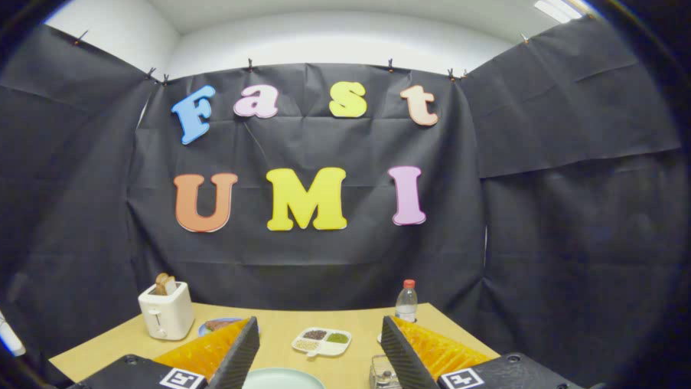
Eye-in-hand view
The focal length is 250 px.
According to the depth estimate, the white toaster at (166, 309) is 18.2 inches from the camera.
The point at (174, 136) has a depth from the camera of 39.6 inches.
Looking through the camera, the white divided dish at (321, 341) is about 22.9 inches away.
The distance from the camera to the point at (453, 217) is 44.0 inches.
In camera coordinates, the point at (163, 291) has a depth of 20.2 inches.
